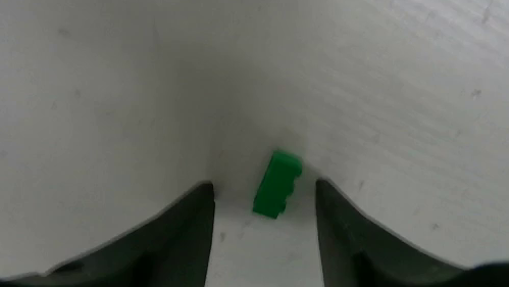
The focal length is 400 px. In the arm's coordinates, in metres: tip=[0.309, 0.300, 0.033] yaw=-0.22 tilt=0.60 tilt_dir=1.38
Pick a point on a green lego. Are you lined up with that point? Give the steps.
Green lego: pixel (285, 166)
Going straight down, the gripper lands at: (265, 188)
Offset right in the image ≈ 0.007 m
Offset up in the image ≈ 0.010 m
Image right, in the arm's axes = (cos(yaw), sin(yaw)) = (cos(-0.22), sin(-0.22)) = (0.976, -0.218)
Image up, in the arm's axes = (-sin(yaw), cos(yaw)) = (0.218, 0.976)
Move = offset right × image right + offset up × image up = 0.007 × (0.976, -0.218) + 0.010 × (0.218, 0.976) = (0.009, 0.008) m
New position = tip + move = (0.309, 0.300) + (0.009, 0.008) = (0.318, 0.308) m
Distance to move = √(0.009² + 0.008²) = 0.012 m
Lined up (within 0.02 m)? 0.012 < 0.02, so yes
